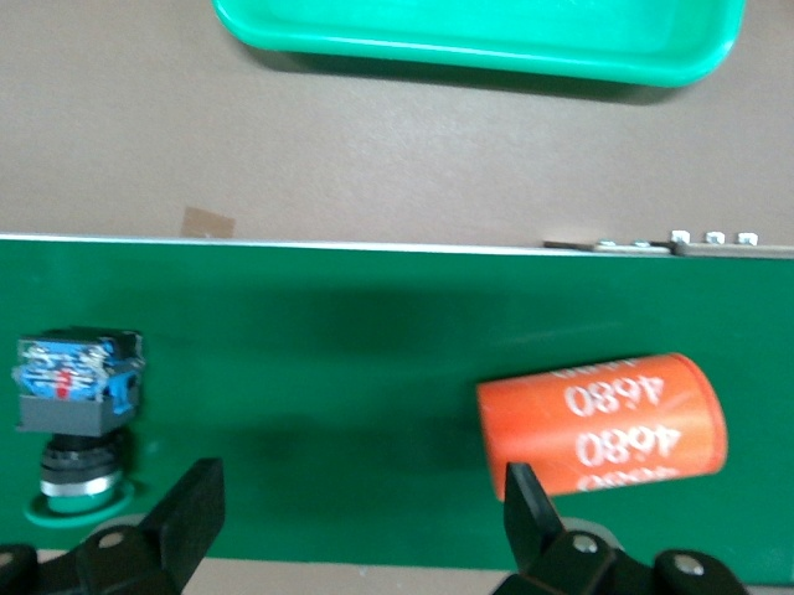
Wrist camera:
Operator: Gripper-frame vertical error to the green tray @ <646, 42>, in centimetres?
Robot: 18.2 centimetres up
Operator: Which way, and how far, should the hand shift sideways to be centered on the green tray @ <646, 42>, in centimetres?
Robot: 14.0 centimetres to the right
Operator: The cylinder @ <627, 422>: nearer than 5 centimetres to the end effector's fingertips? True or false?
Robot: false
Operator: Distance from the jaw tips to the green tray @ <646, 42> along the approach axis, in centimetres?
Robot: about 10.3 centimetres
